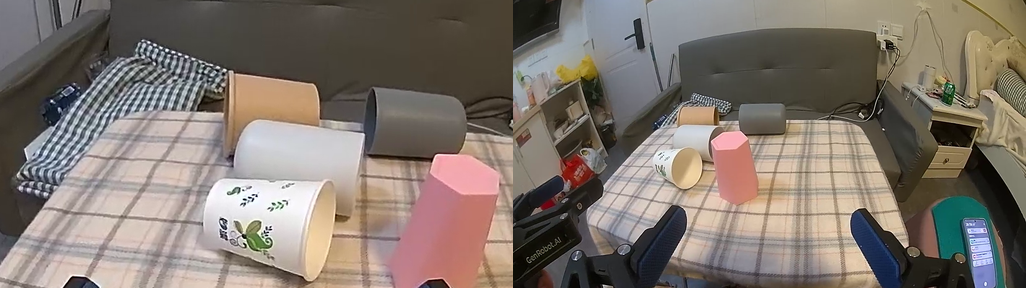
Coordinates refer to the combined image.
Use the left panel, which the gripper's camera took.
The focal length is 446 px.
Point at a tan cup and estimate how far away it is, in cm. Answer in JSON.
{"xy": [271, 101], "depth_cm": 41.2}
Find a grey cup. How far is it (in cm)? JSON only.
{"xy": [415, 122], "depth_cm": 42.5}
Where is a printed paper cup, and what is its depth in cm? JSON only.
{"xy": [268, 226], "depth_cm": 28.9}
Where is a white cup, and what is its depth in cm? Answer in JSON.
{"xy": [298, 160], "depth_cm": 34.7}
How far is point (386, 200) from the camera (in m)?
0.397
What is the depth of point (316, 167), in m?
0.343
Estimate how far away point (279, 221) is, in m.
0.286
